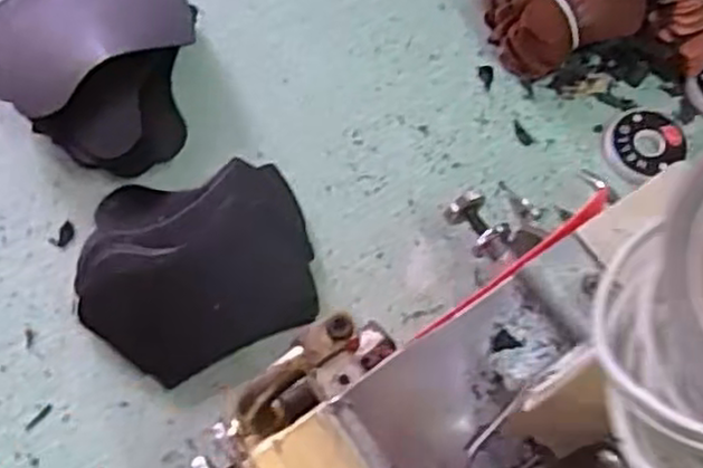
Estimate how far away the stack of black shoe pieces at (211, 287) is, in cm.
45.0
